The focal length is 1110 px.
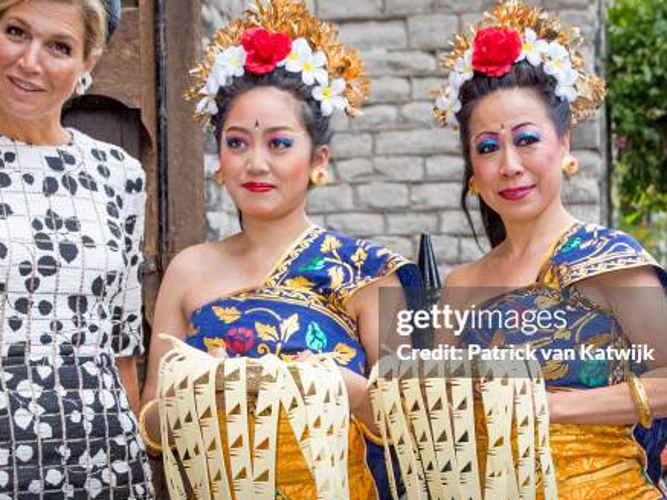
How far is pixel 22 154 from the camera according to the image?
2552mm

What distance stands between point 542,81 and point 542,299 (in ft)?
1.65

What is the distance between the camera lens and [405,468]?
7.46ft

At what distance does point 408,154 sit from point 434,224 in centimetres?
38

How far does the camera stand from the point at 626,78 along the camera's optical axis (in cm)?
667

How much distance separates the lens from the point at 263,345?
2.37 meters

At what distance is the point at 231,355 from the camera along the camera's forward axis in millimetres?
2386

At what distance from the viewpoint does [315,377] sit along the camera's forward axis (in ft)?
7.23

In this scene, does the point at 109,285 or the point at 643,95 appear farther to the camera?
the point at 643,95

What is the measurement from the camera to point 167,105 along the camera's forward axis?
12.9ft

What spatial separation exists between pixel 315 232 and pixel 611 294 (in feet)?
2.27

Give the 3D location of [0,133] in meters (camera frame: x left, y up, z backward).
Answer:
(0.78, 0.27, -2.57)

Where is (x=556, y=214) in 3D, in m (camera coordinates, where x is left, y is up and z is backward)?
(-0.51, 0.08, -2.53)

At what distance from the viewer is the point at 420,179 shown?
5575 millimetres

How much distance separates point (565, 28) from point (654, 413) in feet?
3.05

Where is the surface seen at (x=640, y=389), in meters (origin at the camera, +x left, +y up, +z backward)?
(-0.63, -0.29, -2.31)

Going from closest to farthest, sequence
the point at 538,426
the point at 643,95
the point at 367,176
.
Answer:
the point at 538,426
the point at 367,176
the point at 643,95

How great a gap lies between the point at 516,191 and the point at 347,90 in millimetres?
490

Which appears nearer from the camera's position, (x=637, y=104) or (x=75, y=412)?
(x=75, y=412)

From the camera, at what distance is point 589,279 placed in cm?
236

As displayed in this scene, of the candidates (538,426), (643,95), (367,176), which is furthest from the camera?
(643,95)

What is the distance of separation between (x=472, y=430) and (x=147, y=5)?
2295mm
